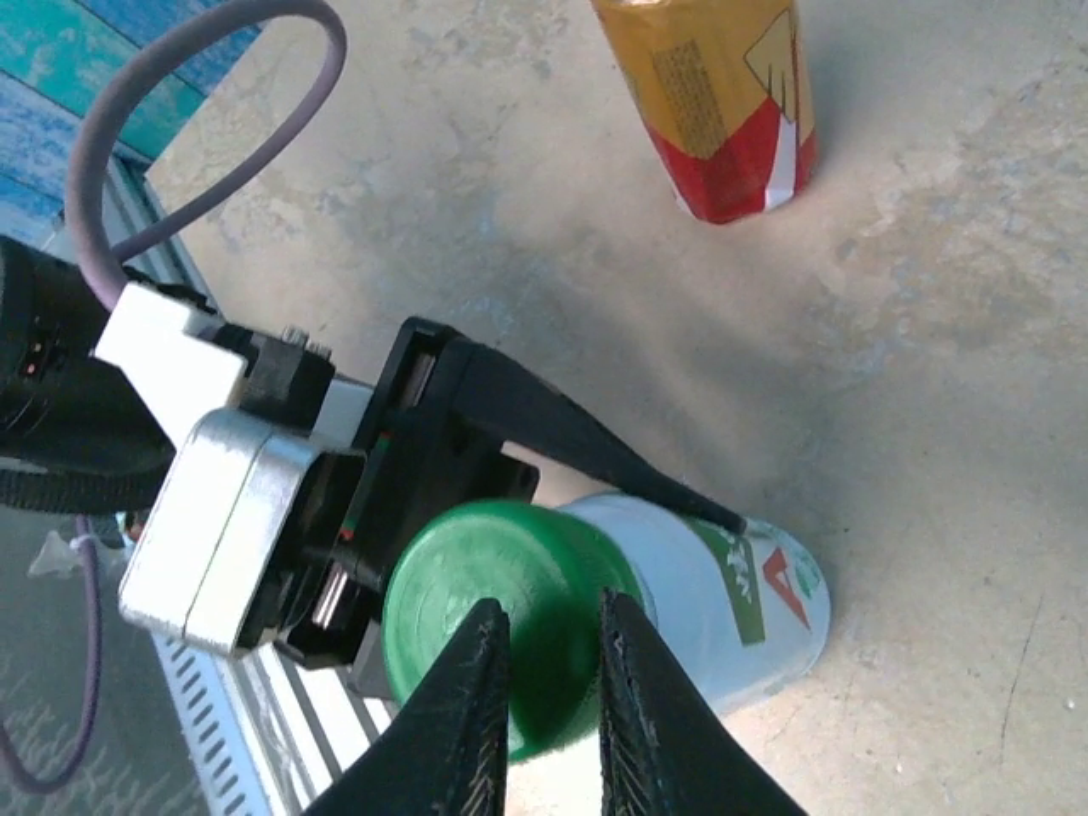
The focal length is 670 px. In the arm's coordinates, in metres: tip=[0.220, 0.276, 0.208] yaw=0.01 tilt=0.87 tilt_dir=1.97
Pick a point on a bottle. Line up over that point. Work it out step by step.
Bottle: pixel (738, 604)
Spot straight below the gripper: (554, 631)
Offset right in the image ≈ 0.015 m
Offset up in the image ≈ 0.004 m
Image right, in the arm's axes = (cos(yaw), sin(yaw)) = (cos(0.01), sin(0.01)) = (1.000, 0.010)
Image up, in the arm's axes = (-sin(yaw), cos(yaw)) = (-0.010, 1.000)
Move = offset right × image right + offset up × image up = 0.015 × (1.000, 0.010) + 0.004 × (-0.010, 1.000) = (0.015, 0.004) m
New position = tip + move = (0.220, 0.276) + (0.015, 0.004) = (0.235, 0.280) m
Distance to move = √(0.015² + 0.004²) = 0.016 m
Lined up before moving (within 0.02 m)? 0.016 < 0.02, so yes
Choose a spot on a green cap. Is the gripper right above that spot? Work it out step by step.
Green cap: pixel (531, 556)
Spot straight below the gripper: (554, 631)
Offset right in the image ≈ -0.003 m
Offset up in the image ≈ 0.011 m
Image right, in the arm's axes = (cos(yaw), sin(yaw)) = (cos(0.01), sin(0.01)) = (1.000, 0.010)
Image up, in the arm's axes = (-sin(yaw), cos(yaw)) = (-0.010, 1.000)
Move = offset right × image right + offset up × image up = -0.003 × (1.000, 0.010) + 0.011 × (-0.010, 1.000) = (-0.003, 0.011) m
New position = tip + move = (0.220, 0.276) + (-0.003, 0.011) = (0.217, 0.287) m
Distance to move = √((-0.003)² + 0.011²) = 0.011 m
Lined up (within 0.02 m)? 0.011 < 0.02, so yes
